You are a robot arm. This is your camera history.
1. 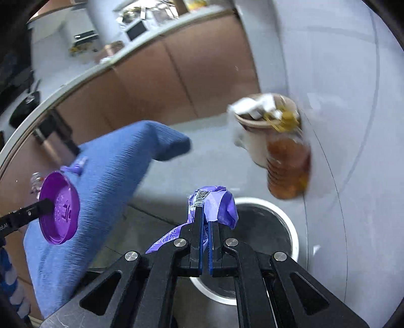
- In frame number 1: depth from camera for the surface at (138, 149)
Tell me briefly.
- Approximately 12.9 in.
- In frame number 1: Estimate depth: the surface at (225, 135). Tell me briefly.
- Roughly 40.3 in.
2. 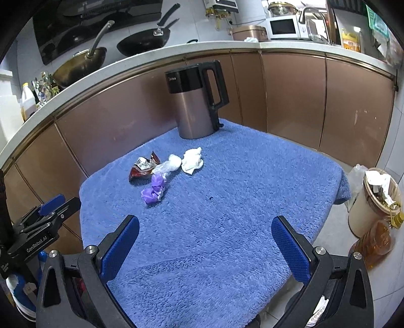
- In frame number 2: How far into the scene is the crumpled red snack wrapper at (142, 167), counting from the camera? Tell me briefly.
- 16.5 in, roughly.
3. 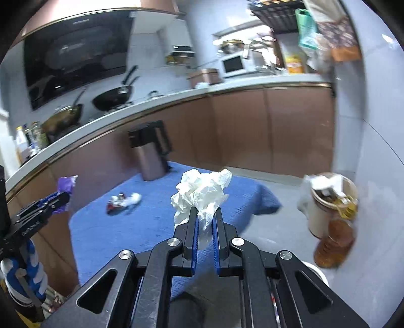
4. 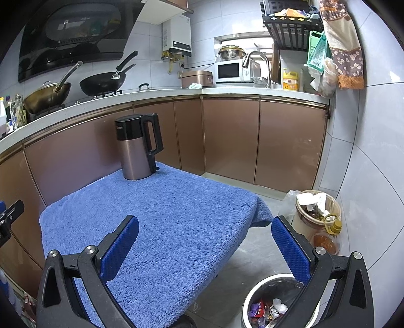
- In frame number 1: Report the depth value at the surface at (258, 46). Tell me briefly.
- 19.2 in from the camera.
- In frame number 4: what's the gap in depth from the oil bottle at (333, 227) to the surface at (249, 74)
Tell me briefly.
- Close to 32.6 in.
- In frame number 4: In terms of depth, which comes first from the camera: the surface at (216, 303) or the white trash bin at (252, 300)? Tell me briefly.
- The white trash bin at (252, 300), I think.
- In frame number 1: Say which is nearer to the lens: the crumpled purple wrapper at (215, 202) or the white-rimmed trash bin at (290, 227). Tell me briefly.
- That's the crumpled purple wrapper.
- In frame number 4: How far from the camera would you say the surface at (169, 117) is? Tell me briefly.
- Roughly 35.7 in.
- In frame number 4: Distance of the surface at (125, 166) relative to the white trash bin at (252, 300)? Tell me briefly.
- approx 26.4 in
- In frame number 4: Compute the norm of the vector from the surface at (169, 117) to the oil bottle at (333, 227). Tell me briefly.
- About 40.8 in, straight-line.
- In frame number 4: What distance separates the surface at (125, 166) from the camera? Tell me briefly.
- 22.3 in or so.
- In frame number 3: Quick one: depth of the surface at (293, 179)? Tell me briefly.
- 41.3 in, roughly.
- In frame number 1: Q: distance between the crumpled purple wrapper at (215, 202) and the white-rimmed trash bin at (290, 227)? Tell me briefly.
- My estimate is 9.7 in.
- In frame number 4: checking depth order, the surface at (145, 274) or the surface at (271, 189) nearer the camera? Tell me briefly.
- Closer: the surface at (145, 274)
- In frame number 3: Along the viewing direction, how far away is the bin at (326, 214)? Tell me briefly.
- 21.0 in from the camera.
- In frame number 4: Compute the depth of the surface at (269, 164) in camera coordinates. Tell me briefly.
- Estimated at 41.4 in.
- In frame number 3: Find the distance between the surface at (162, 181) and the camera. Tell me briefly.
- I'd say 25.0 in.
